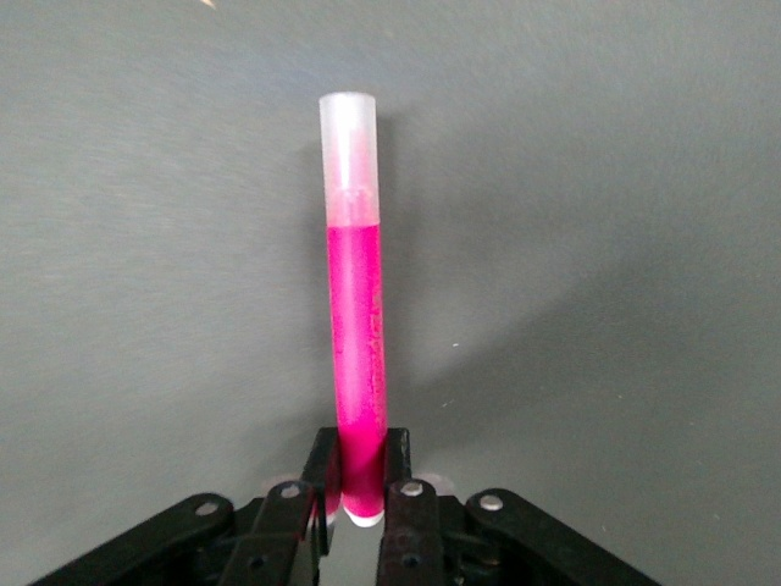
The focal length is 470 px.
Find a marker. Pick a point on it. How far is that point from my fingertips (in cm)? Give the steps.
Where the fingertips would meet: at (364, 477), depth ≈ 16.4 cm
Marker: at (348, 119), depth ≈ 12.5 cm
Forward = object depth - fingertip depth = 12.5 - 16.4 = -3.9 cm
Right of the fingertips ≈ -0.2 cm
Down from the fingertips ≈ -11.0 cm
Distance = √(forward² + right² + down²) = √((-3.9)² + (-0.2)² + (-11.0)²) = 11.7 cm
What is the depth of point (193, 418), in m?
0.171
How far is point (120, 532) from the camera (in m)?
0.179
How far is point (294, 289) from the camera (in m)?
0.165
